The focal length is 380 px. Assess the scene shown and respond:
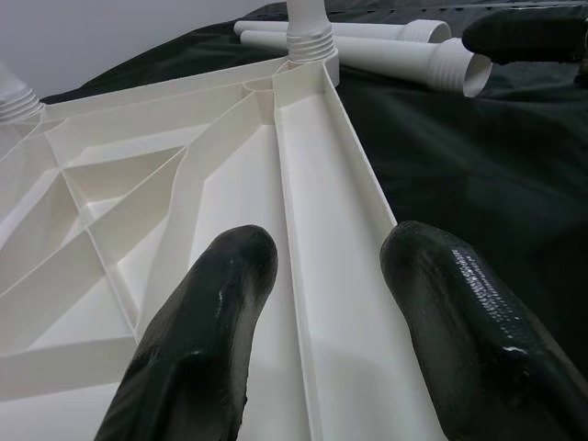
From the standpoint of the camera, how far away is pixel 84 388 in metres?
0.147

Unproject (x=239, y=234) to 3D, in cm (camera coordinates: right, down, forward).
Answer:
(-1.4, 0.4, 9.1)

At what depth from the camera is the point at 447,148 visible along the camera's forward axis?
0.850 ft

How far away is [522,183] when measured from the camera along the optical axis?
217mm

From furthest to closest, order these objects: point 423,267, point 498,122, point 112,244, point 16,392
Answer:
point 498,122 > point 112,244 > point 16,392 > point 423,267

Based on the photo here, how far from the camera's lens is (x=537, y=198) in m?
0.204

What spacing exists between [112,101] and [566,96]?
0.388m

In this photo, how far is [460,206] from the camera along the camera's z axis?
209 millimetres

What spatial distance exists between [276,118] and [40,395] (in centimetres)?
22.9

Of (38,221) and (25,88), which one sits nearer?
(38,221)

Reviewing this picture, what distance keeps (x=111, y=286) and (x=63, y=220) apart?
0.302 ft

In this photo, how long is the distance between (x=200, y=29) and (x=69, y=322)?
559 millimetres

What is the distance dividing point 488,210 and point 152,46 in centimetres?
54.0

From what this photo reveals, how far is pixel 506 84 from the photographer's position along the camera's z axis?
0.318 m

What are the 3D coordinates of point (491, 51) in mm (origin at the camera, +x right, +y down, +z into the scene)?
(133, -114, 252)

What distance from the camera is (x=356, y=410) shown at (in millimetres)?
119

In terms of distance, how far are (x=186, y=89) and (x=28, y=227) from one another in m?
0.186

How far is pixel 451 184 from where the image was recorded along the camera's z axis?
0.744 feet

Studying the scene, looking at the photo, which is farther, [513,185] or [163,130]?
[163,130]

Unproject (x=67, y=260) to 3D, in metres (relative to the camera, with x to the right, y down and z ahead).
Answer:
(-0.113, 0.021, 0.183)

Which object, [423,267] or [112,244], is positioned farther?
[112,244]

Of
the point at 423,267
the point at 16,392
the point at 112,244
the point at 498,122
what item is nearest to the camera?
the point at 423,267

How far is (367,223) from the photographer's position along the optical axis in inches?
7.63
